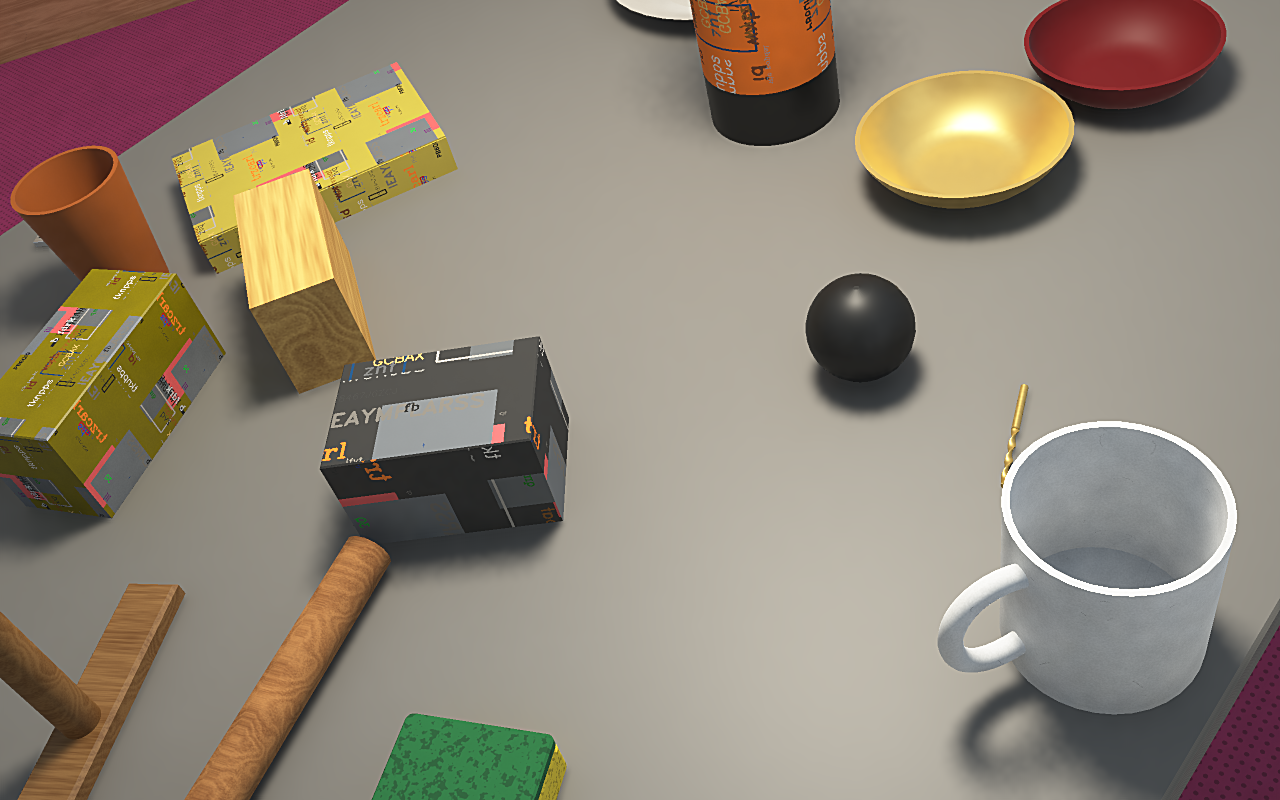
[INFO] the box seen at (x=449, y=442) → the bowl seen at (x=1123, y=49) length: 52.1cm
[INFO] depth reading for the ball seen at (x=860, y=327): 61.3cm
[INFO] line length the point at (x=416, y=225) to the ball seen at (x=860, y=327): 35.1cm
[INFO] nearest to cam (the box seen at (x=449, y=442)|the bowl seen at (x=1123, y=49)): the box
